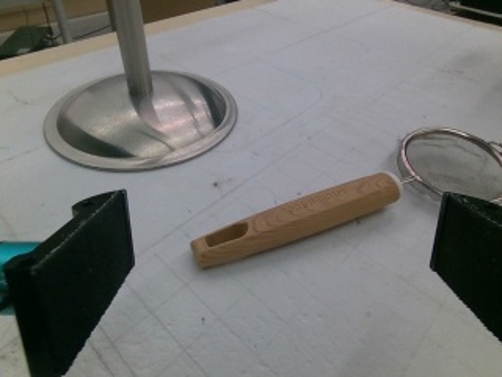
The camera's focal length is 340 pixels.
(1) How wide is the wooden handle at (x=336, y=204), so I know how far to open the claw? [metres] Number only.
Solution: 0.020
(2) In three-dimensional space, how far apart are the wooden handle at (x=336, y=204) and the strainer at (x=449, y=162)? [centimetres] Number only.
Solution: 11.8
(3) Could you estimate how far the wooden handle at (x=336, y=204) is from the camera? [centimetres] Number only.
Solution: 18.6
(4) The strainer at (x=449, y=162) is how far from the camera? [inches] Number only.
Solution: 9.7
